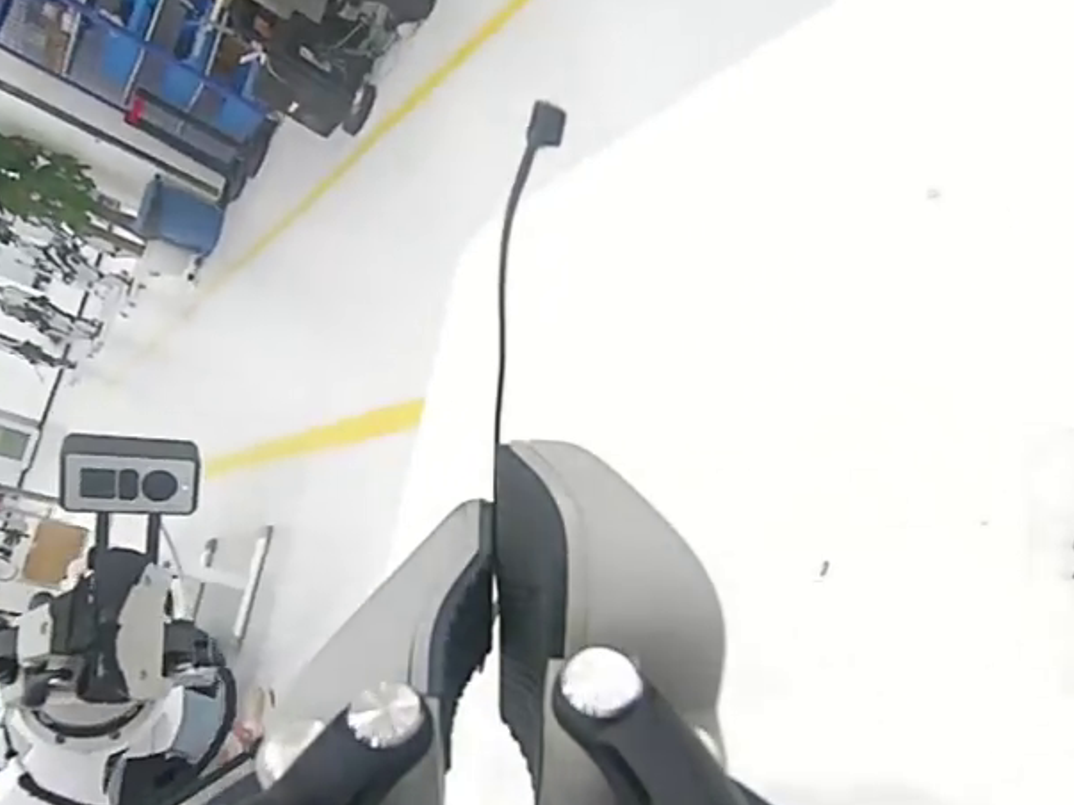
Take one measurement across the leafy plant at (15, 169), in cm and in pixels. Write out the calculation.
Actual size ≈ 59.0 cm
Endpoints: (1, 219), (25, 135)
Size in the image = √((25 - 1)² + (219 - 135)²) = 87 px
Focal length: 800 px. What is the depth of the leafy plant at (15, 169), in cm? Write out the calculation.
Depth = focal length · actual size / size in the image = 800 · 59.0 / 87 = 542.5 cm
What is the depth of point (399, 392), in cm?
250.3
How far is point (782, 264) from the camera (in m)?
0.489
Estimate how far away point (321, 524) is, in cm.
268.3
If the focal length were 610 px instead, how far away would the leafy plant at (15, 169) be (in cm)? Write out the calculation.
Depth = focal length · actual size / size in the image = 610 · 59.0 / 87 = 413.7 cm
